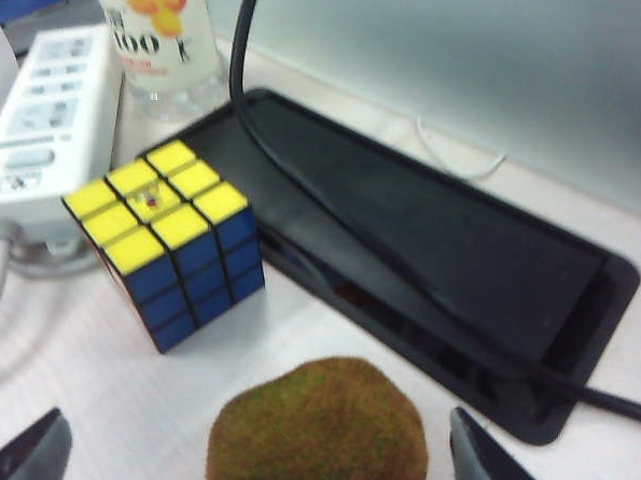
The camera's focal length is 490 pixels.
Which way, left or right in the camera's view, would the puzzle cube near <169, 241> move if kicked on the side turned away from the power strip? -> Left.
If the bottle near <163, 31> tows the power strip behind it, which way is the pair heading in the image, right or left? -> Right.
Is it wrong to say that the kiwi sits left of the puzzle cube near <169, 241> from the camera's point of view? -> Yes.
From the camera's view, which side of the bottle near <163, 31> should I push, left or right, to slide it toward the kiwi? -> Left.
If both were the same real size, which would look smaller in the photo: the kiwi or the bottle near <163, 31>? -> The bottle.
Which is nearer to bumping into the top border of the picture: the power strip or the puzzle cube near <169, 241>? -> The power strip.
